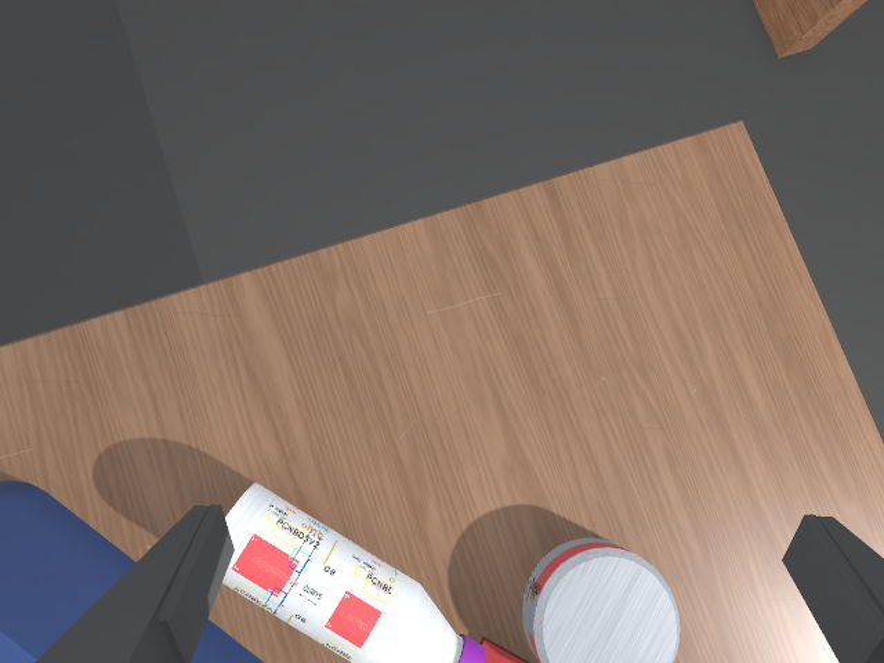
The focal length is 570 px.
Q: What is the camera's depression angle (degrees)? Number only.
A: 79
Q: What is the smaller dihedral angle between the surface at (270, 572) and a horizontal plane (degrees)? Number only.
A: 5
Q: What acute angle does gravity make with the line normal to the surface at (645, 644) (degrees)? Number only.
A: 0
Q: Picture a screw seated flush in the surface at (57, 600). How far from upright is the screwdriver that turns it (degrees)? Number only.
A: 90
